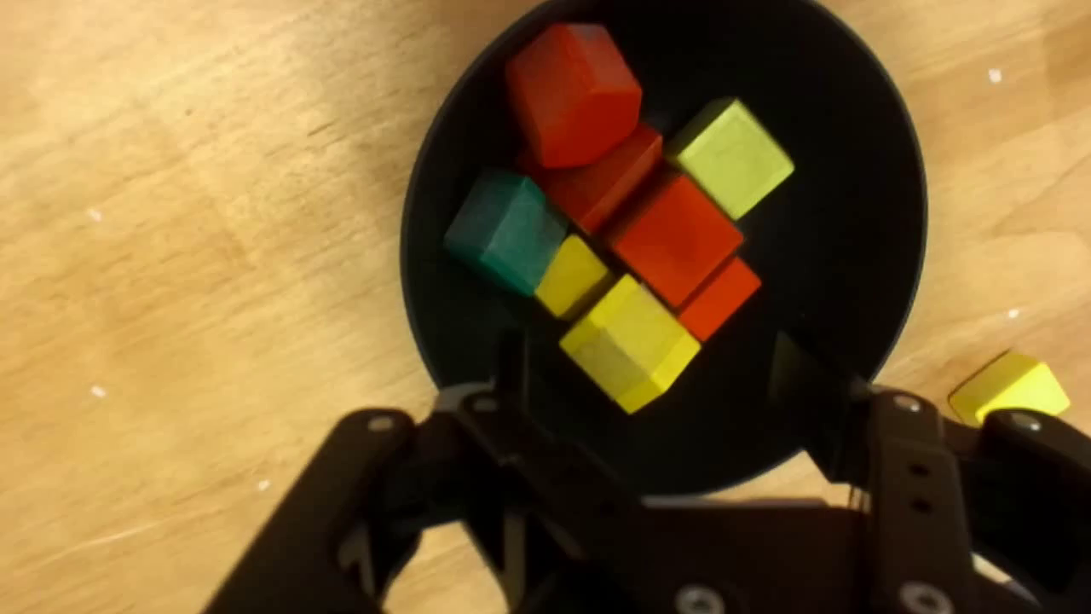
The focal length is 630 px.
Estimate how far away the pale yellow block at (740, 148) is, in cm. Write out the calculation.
True size ≈ 2.8 cm
Edge pixels: (699, 185), (763, 128)
Size in the image = √((763 - 699)² + (185 - 128)²) = 86 px
Distance from the camera = focal length × true size / size in the image = 630 × 2.8 / 86 = 20.5 cm
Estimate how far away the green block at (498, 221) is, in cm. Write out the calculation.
True size ≈ 3.8 cm
Edge pixels: (465, 201), (554, 254)
Size in the image = √((554 - 465)² + (254 - 201)²) = 104 px
Distance from the camera = focal length × true size / size in the image = 630 × 3.8 / 104 = 23.0 cm
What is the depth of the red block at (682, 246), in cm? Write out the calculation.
True size ≈ 3.8 cm
Edge pixels: (637, 202), (712, 275)
Size in the image = √((712 - 637)² + (275 - 202)²) = 105 px
Distance from the camera = focal length × true size / size in the image = 630 × 3.8 / 105 = 22.8 cm
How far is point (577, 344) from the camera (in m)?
0.242
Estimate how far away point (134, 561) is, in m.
0.282
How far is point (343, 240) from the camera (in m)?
0.252
